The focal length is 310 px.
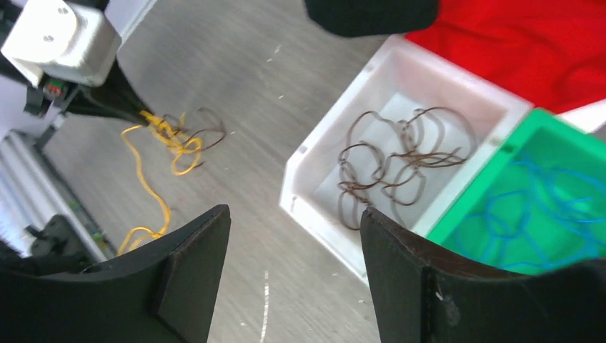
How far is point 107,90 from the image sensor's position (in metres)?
0.272

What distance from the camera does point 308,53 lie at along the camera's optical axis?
371mm

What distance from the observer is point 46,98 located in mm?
262

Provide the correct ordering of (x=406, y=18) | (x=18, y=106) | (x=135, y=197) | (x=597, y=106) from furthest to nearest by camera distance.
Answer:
(x=18, y=106), (x=135, y=197), (x=597, y=106), (x=406, y=18)

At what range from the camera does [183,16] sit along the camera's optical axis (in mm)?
451

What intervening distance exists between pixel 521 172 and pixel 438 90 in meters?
0.104

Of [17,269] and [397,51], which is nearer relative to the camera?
[397,51]

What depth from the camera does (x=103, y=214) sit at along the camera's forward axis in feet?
1.373

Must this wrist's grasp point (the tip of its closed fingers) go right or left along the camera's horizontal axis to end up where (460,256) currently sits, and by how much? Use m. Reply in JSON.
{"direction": "right", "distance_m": 0.048}

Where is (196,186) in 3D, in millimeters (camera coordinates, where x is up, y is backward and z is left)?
(-14, -380, 126)

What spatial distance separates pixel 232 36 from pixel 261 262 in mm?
296

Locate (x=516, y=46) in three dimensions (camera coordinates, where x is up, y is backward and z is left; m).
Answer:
(0.121, -0.287, -0.204)

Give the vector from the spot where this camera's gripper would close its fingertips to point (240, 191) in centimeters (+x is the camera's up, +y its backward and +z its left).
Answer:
(-0.1, -21.0, 6.5)

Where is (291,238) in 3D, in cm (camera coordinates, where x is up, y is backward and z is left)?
(-6.7, -32.8, 0.8)

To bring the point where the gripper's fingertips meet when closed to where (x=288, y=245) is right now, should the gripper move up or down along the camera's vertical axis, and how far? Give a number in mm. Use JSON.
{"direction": "down", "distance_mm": 56}

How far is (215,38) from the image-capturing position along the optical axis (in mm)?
422

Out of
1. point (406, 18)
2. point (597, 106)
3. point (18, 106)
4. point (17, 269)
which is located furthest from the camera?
point (18, 106)

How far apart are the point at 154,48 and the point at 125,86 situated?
19.4 cm

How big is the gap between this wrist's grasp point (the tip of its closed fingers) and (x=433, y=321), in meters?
0.088

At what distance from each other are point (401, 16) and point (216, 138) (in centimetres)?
26.2

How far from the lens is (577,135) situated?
0.201m

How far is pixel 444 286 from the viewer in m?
0.065

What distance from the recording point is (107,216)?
41.5cm

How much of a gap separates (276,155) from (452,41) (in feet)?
0.717

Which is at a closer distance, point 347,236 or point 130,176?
point 347,236

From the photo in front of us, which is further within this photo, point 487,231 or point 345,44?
point 345,44

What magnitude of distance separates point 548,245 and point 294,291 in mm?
229
